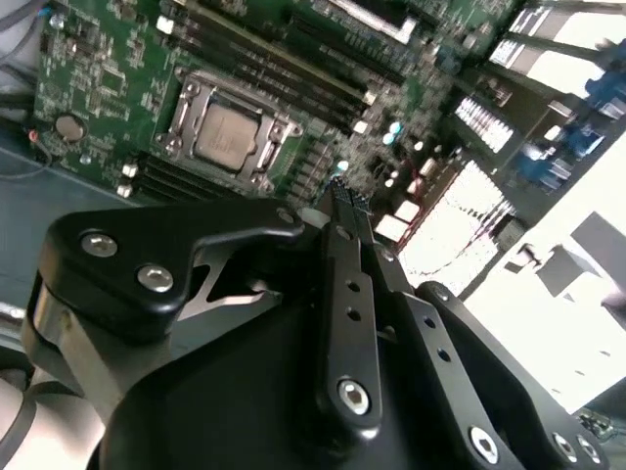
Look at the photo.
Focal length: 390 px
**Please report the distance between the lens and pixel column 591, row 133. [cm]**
Its depth is about 17.9 centimetres.

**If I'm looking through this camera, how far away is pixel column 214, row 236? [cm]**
Close to 9.1 centimetres.

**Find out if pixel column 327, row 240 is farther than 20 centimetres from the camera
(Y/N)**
N

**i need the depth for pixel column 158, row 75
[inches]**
11.2 inches, roughly.

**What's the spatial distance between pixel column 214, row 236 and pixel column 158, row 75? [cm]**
Just about 24.3 centimetres.

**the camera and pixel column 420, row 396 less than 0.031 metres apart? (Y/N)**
N

